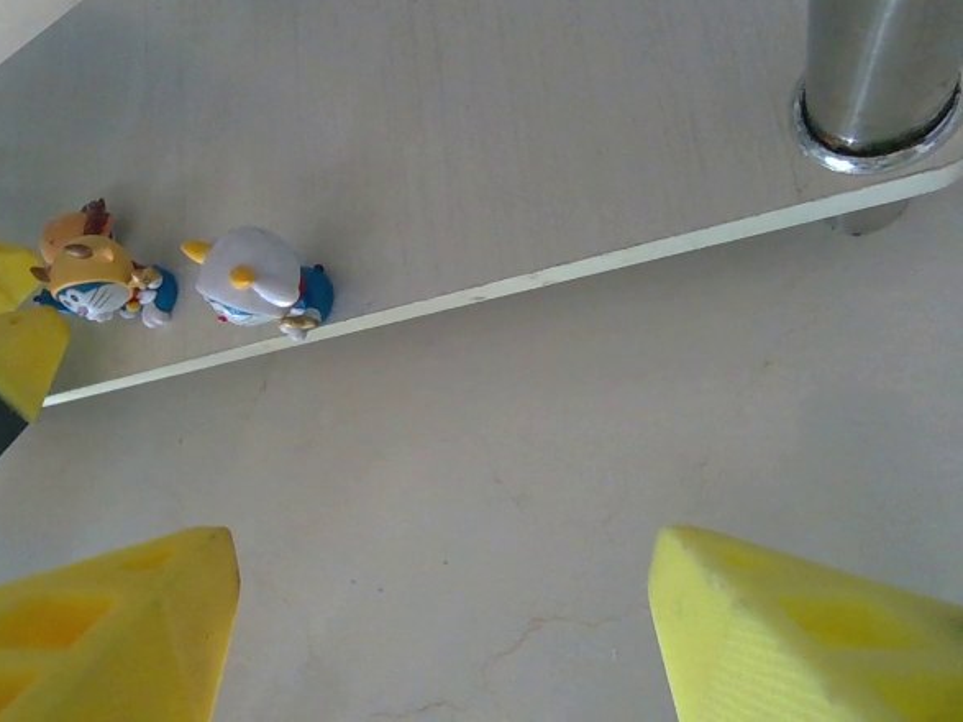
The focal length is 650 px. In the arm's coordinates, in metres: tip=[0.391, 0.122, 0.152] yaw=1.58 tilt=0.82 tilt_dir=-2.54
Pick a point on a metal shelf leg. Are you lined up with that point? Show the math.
Metal shelf leg: pixel (881, 50)
Going straight down, the gripper lands at: (658, 497)
Gap right in the picture ≈ 0.063 m
Gap up in the picture ≈ 0.079 m
Picture right, in the arm's axes = (cos(yaw), sin(yaw)) = (cos(1.58), sin(1.58)) = (-0.009, 1.000)
Picture up, in the arm's axes = (-sin(yaw), cos(yaw)) = (-1.000, -0.009)
Move = gap right × picture right + gap up × picture up = 0.063 × (-0.009, 1.000) + 0.079 × (-1.000, -0.009) = (-0.080, 0.062) m
Goal = tip + move = (0.391, 0.122) + (-0.080, 0.062) = (0.311, 0.184) m
Distance to move = √((-0.080)² + 0.062²) = 0.101 m
Lined up (within 0.02 m)? 0.101 ≥ 0.02, so no
